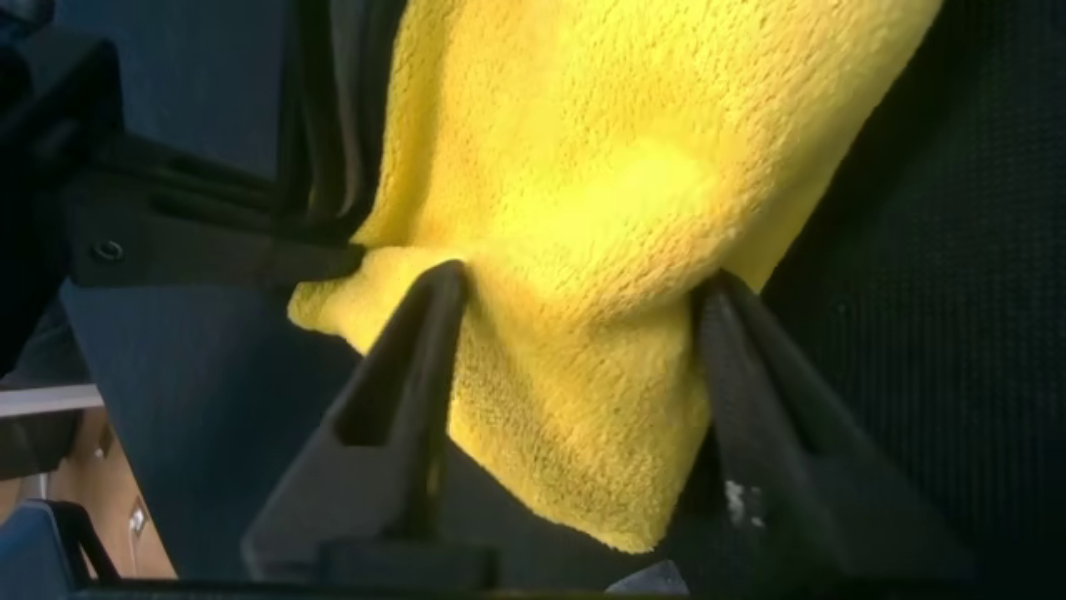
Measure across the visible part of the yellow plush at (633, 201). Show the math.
True size ≈ 11.1 cm
Edge pixels: (392, 74), (769, 273)
Size in pixels = √((769 − 392)² + (273 − 74)²) = 426 px
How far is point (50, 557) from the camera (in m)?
0.342
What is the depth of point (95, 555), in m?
0.358
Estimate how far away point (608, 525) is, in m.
0.137
